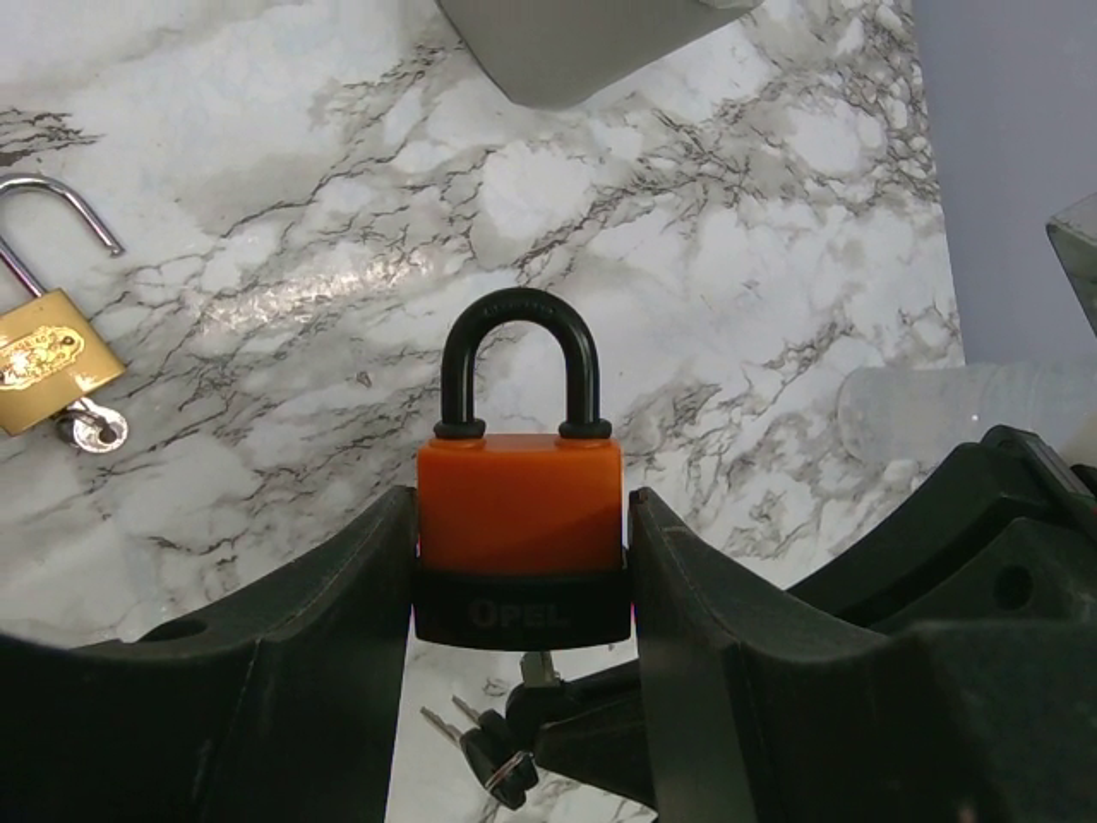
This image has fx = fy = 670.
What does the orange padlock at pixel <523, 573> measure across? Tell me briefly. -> Somewhere near 0.040 m.
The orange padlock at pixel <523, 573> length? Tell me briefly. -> About 0.072 m.
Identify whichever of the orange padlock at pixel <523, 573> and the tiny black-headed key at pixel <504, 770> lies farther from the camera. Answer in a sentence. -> The tiny black-headed key is the farther one.
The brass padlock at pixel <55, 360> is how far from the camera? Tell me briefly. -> Close to 0.202 m.
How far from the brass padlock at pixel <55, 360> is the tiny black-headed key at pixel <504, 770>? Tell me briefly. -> Somewhere around 0.179 m.
